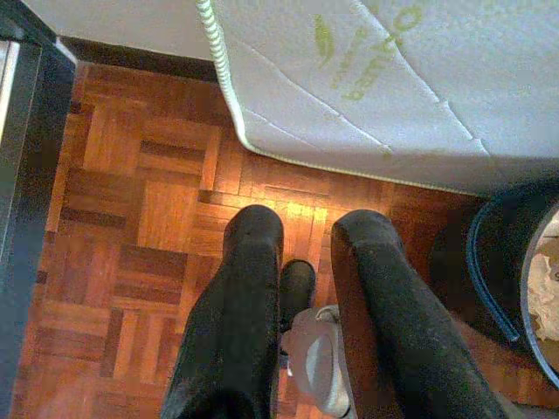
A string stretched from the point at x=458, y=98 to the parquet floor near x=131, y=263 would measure 0.596 metres.
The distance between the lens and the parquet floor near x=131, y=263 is 0.662 metres.
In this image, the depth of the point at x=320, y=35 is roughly 0.240 metres.
